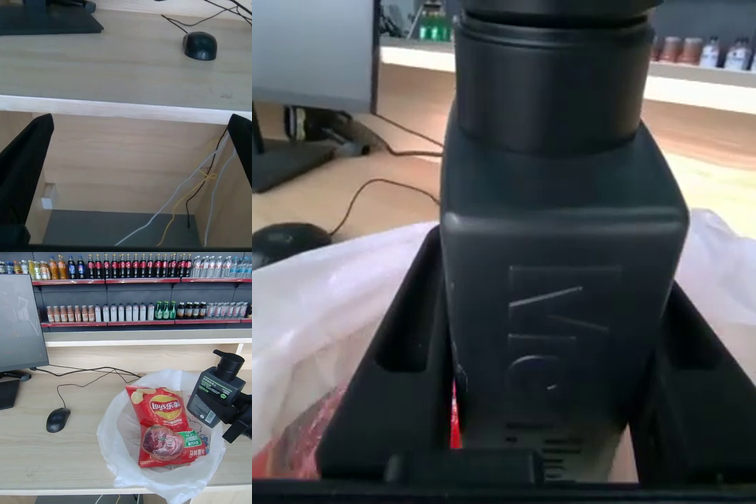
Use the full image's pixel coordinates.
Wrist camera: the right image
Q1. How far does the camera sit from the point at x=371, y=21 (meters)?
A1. ~0.524 m

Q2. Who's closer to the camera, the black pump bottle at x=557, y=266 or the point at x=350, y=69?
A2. the black pump bottle at x=557, y=266

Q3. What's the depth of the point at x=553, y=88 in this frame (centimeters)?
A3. ~6.5 cm

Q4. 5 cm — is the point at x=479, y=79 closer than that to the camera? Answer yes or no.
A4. no

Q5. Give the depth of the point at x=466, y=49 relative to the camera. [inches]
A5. ~2.7 in

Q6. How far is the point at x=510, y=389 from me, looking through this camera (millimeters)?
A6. ~85 mm

